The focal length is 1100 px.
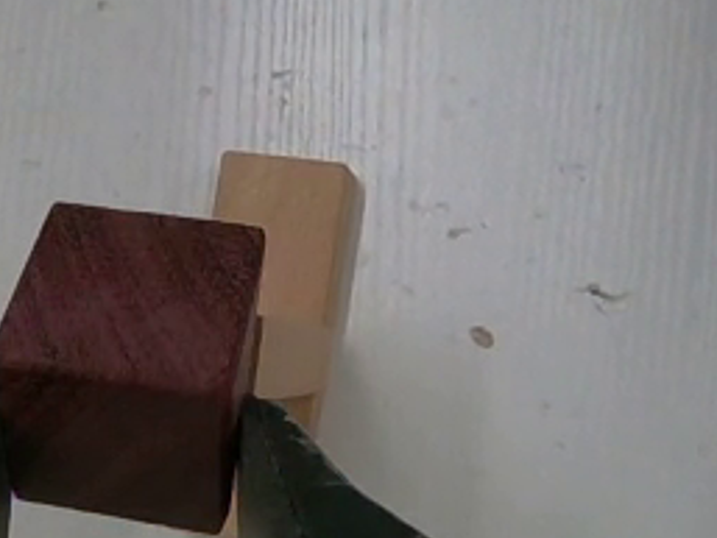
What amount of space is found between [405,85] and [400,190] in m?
0.025

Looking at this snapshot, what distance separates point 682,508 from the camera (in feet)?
0.816

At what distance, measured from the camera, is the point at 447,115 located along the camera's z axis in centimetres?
26.2

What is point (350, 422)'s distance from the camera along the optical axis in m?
0.259

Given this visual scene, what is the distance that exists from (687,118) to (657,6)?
26 mm

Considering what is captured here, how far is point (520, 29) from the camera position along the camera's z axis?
262mm

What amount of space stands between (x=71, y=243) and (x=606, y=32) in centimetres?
16.1

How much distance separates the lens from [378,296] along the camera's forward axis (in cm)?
26.0

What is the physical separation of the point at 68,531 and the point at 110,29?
0.128m

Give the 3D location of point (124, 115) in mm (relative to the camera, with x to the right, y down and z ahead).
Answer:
(-59, -39, 272)

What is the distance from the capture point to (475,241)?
0.849ft

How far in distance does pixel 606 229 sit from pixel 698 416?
0.147 feet

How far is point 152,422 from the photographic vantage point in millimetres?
126

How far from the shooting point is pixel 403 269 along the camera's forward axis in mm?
260

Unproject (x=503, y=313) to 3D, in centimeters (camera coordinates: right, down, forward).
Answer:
(3.2, 1.0, 25.7)

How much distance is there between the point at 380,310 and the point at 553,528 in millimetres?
62

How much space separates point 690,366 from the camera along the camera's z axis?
0.251 meters

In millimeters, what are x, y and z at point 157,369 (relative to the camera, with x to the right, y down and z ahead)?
(-23, 12, 123)
